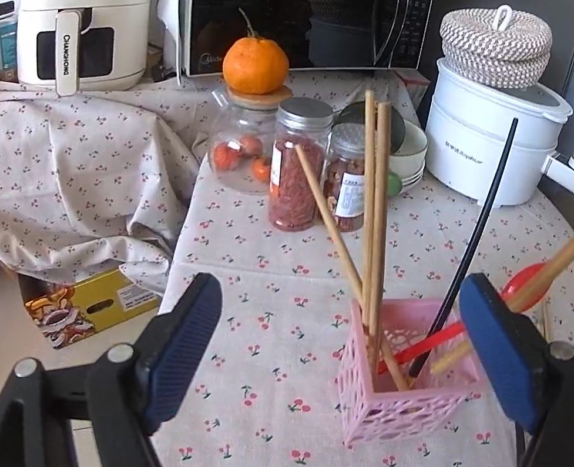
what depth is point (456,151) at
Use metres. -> 0.471 metres
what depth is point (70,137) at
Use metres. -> 0.442 metres
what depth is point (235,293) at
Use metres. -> 0.352 metres
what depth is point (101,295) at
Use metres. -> 0.586 metres
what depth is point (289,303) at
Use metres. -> 0.348 metres
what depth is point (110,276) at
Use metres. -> 0.580 metres
